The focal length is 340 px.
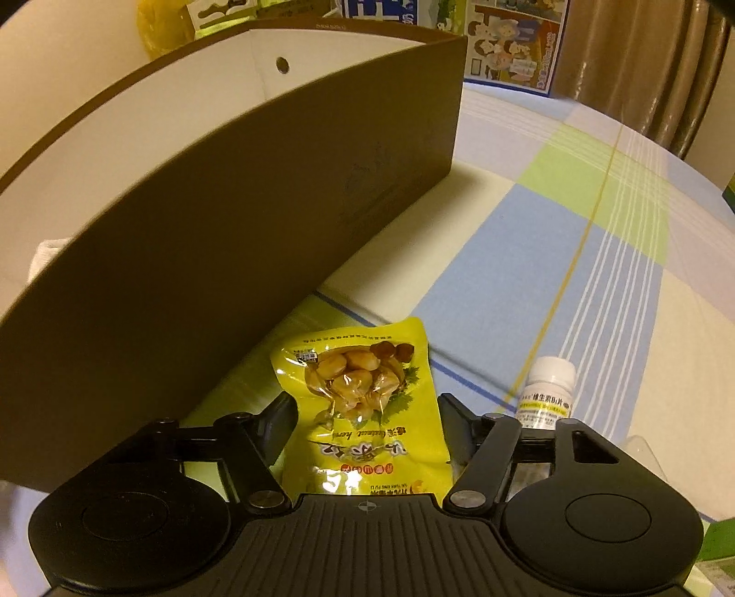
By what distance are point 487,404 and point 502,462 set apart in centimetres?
9.6

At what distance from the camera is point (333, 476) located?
0.13 m

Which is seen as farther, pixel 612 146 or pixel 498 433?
pixel 612 146

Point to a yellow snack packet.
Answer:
[363,395]

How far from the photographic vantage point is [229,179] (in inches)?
4.19

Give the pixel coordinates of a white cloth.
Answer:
(46, 253)

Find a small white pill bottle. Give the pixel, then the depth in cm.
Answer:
(547, 391), 13.7 cm

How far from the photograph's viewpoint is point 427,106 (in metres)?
0.17

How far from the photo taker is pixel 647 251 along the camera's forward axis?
0.20 meters

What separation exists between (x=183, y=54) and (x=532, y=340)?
0.37 meters

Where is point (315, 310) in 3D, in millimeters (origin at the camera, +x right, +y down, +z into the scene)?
(-30, -4, 193)

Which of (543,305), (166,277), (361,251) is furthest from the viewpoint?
(361,251)

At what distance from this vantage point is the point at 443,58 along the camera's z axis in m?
0.15

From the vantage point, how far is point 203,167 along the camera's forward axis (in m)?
0.10

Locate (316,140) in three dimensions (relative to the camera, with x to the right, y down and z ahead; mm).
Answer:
(-21, -73, 127)

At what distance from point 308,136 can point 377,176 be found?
0.06m

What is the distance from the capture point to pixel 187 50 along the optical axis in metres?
0.21

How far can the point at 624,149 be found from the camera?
287 mm

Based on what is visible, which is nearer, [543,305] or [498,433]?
[498,433]

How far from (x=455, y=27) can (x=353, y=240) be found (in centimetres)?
33.6
